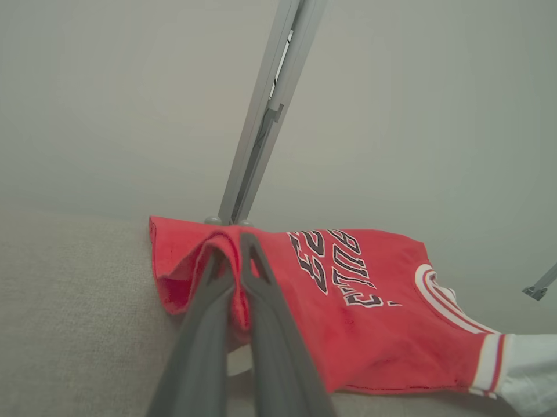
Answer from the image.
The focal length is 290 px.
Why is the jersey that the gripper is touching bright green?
The jersey isn't green; it is red.
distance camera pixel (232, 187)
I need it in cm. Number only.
58.7
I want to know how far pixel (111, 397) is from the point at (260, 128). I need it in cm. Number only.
47.0
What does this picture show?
A gripper is holding part of a red sports jersey with dark lettering, which lies on a grey surface in front of a plain pale background with a metal frame piece.
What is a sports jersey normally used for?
It is worn on the upper body, often when playing a sport or supporting a team.
